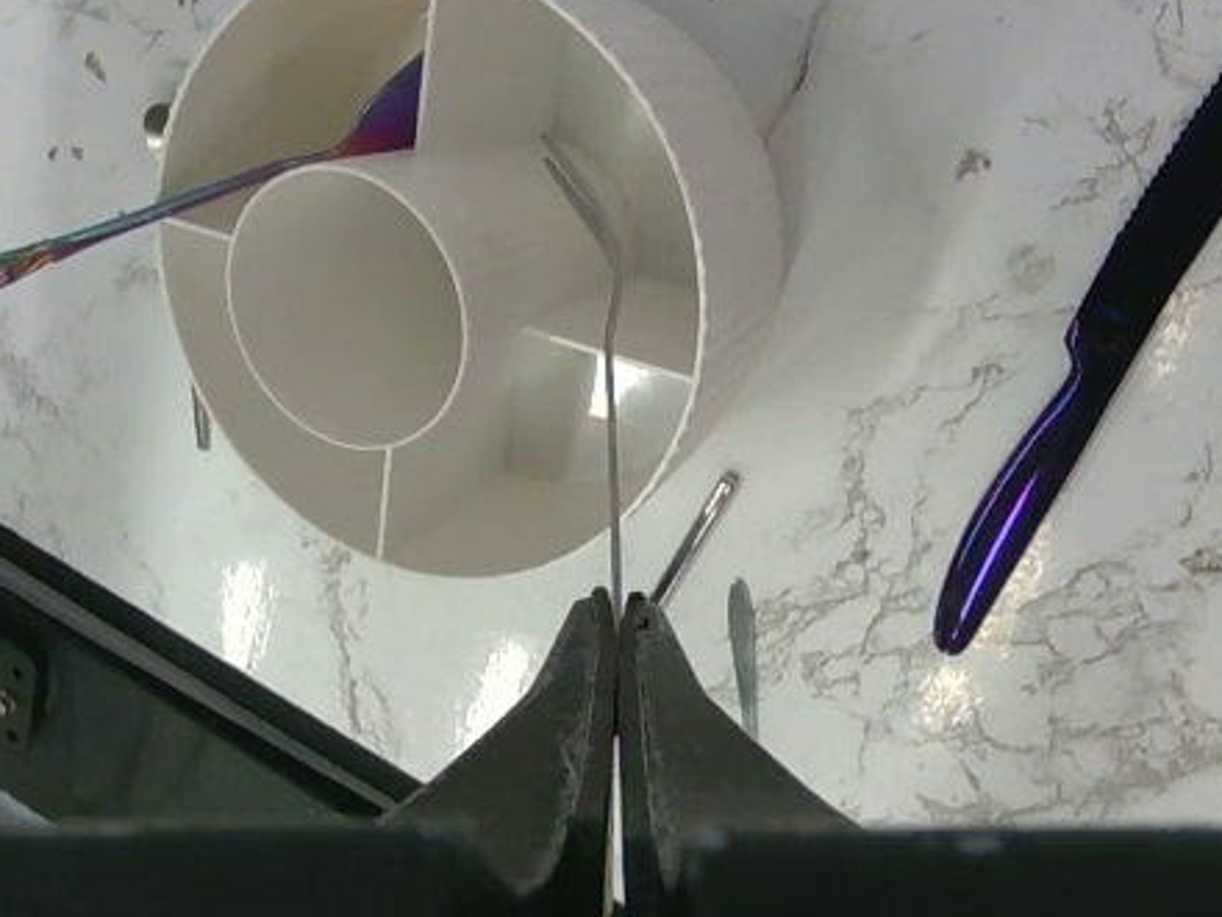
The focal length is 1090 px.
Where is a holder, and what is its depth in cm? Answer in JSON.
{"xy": [729, 195], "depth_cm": 24.4}
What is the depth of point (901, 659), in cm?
34.4
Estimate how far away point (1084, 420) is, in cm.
29.5
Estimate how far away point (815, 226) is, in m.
0.308
